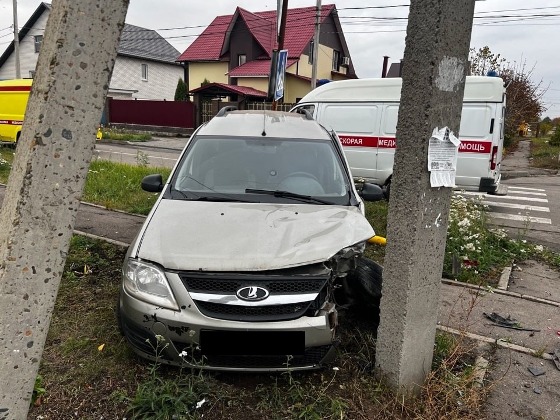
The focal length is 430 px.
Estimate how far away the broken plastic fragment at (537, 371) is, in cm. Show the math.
Opposite edges: (527, 368), (545, 373)
Physical size: about 13.7 cm
Size in the image = sqrt((545 - 527)^2 + (373 - 368)^2) = 19 px
Distance = focal length * physical size / size in the image = 430 * 13.7 / 19 = 310.1 cm
